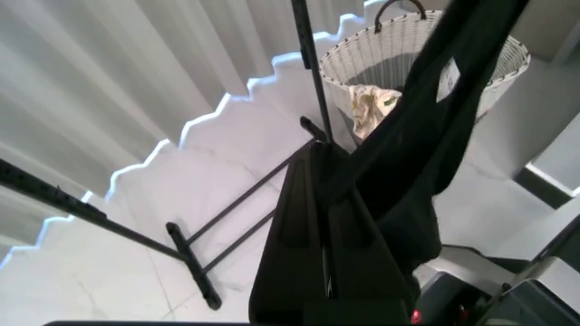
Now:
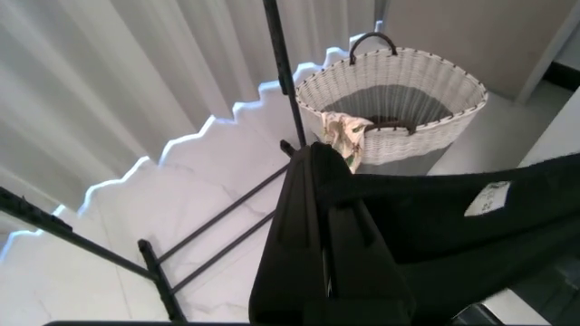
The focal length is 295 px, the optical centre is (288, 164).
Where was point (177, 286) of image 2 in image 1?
[207, 266]
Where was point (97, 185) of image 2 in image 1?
[120, 170]
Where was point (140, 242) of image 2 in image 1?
[167, 225]
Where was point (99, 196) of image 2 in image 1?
[123, 181]
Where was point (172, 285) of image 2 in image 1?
[203, 266]
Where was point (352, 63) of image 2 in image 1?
[377, 31]
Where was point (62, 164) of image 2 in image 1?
[86, 152]
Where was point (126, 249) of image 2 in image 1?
[155, 232]
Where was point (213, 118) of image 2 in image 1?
[228, 96]
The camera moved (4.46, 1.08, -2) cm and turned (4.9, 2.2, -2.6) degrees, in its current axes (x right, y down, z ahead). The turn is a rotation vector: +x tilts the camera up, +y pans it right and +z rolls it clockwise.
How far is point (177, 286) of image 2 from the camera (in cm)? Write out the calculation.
In image 1: (207, 266)
Lens distortion: small
With the camera's turn undone = (207, 266) rotated by (-4.9, -2.2, 2.6) degrees = (186, 292)
Shift in x = 186 - 177 = 9 px, too small to triangulate
Estimated depth: about 105.0 cm
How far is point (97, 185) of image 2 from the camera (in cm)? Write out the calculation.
In image 1: (120, 170)
Lens distortion: small
With the camera's turn undone = (120, 170) rotated by (-4.9, -2.2, 2.6) degrees = (103, 188)
Shift in x = 103 - 97 = 6 px, too small to triangulate
Estimated depth: about 134.8 cm
